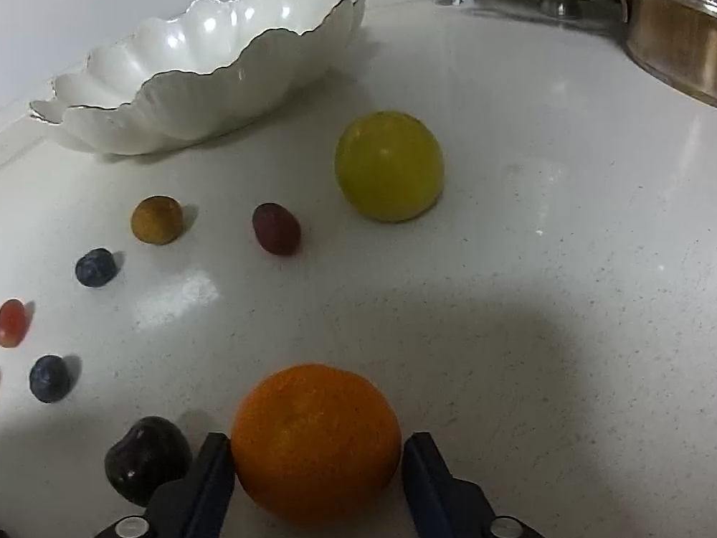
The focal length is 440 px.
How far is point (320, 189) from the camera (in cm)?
21.8
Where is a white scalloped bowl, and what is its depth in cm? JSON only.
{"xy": [198, 75], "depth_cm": 20.4}
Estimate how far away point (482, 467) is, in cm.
12.1
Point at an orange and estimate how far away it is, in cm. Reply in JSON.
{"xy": [313, 432], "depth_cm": 9.9}
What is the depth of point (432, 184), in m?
0.172
